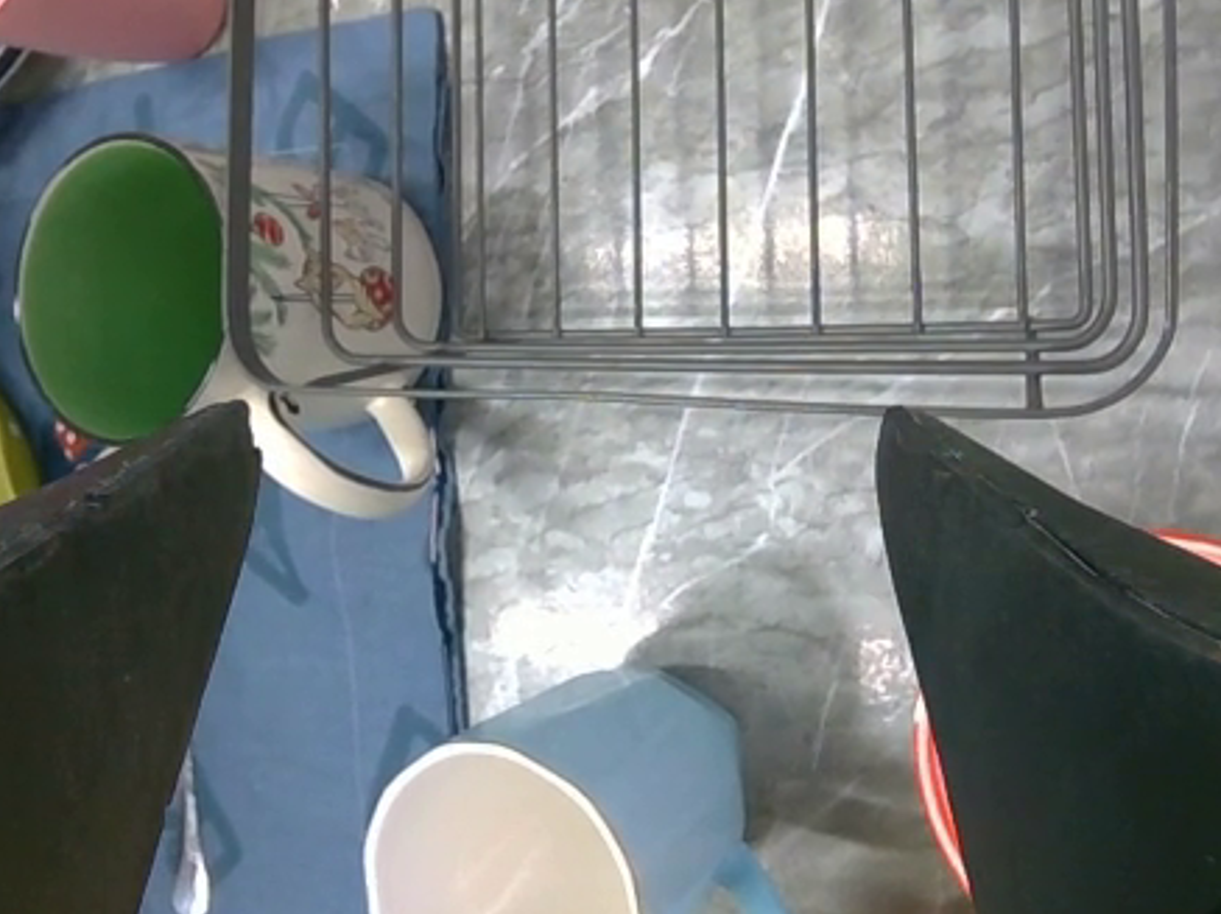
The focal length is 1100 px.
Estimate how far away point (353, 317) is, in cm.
37.3
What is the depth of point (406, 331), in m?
0.37
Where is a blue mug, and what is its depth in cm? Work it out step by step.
Position in the image: (557, 842)
Edge pixels: (373, 821), (741, 821)
Size in the image = 741 - 373 = 368 px
True size ≈ 10.8 cm
Distance = focal length * true size / size in the image = 1100 * 10.8 / 368 = 32.3 cm
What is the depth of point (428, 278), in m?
0.42
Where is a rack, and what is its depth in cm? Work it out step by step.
Position in the image: (811, 26)
Edge pixels: (233, 25), (1174, 25)
Size in the image = 1174 - 233 = 941 px
True size ≈ 28.0 cm
Distance = focal length * true size / size in the image = 1100 * 28.0 / 941 = 32.7 cm
